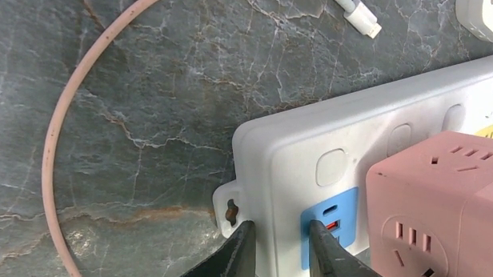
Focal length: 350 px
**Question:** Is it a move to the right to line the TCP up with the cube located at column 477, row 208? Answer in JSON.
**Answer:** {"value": true}

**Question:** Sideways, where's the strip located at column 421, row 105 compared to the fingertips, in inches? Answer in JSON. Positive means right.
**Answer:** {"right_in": 2.6}

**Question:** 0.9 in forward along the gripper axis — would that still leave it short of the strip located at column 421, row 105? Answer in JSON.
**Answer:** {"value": true}

